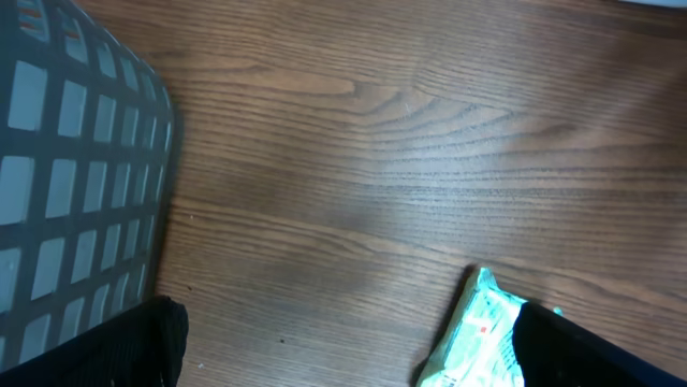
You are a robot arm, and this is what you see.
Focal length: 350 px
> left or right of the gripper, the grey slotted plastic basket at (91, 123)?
Left.
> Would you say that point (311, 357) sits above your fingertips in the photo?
No.
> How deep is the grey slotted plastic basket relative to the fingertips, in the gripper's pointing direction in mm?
About 92 mm.
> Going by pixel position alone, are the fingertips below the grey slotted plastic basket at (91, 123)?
Yes.
